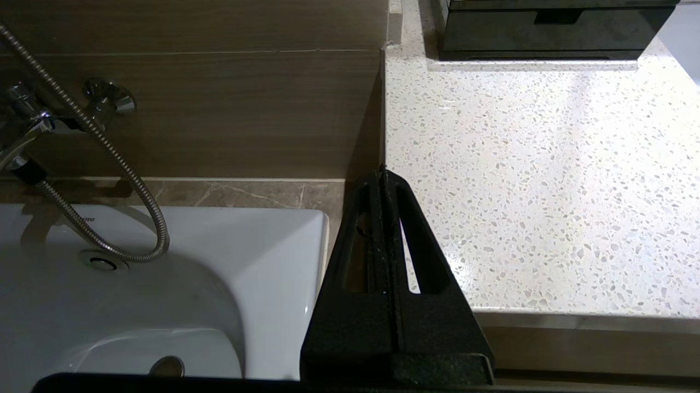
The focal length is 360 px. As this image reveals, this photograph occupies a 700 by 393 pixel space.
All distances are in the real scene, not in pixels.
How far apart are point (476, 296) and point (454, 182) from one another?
0.329ft

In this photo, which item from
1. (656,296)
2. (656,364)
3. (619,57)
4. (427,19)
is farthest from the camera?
(427,19)

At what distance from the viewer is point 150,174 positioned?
63.0 centimetres

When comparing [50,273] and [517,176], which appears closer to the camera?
[517,176]

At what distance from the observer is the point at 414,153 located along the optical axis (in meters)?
0.325

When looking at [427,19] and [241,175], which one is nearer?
[427,19]

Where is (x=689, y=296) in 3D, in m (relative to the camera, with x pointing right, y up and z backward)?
(0.227, -0.068, -0.235)

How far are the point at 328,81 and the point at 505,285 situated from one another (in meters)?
0.326

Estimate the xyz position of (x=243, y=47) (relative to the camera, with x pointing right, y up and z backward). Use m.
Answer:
(-0.127, 0.178, -0.423)

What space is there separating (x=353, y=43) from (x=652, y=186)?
0.324 metres

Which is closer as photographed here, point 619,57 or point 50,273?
point 619,57

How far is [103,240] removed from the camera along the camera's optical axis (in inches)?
20.99

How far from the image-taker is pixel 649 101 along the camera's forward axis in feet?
1.128

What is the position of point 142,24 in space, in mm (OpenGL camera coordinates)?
(-237, 197, -405)

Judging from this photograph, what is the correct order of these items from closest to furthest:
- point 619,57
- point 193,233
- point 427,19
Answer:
point 619,57
point 427,19
point 193,233

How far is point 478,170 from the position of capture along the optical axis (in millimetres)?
309

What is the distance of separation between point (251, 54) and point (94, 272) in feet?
1.448

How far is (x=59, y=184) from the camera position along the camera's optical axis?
25.54 inches

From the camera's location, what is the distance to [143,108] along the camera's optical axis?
19.91 inches

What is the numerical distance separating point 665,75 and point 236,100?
49.8 centimetres

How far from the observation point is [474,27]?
36.6 centimetres

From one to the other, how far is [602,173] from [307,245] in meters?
0.377

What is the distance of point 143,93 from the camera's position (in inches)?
19.12
